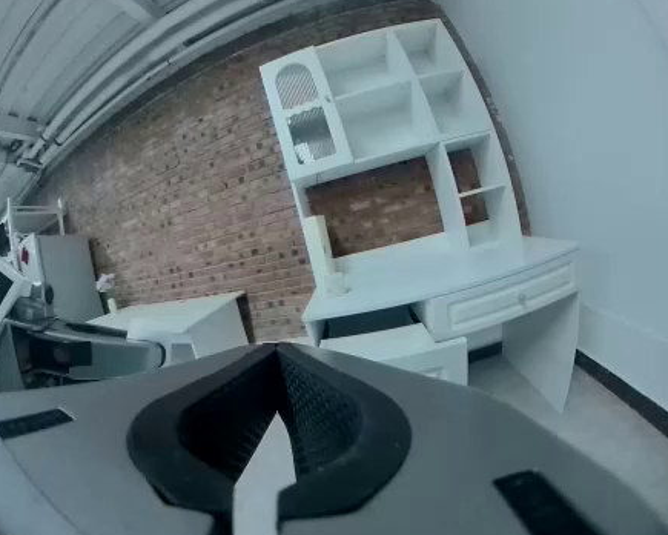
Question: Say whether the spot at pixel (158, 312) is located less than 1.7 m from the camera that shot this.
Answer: yes

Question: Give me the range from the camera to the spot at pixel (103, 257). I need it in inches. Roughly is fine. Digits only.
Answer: 57

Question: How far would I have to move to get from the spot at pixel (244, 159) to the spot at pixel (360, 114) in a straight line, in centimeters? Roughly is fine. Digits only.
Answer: 73

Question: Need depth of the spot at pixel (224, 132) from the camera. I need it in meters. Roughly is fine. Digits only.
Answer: 1.20

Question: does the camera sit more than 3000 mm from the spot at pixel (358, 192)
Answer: no

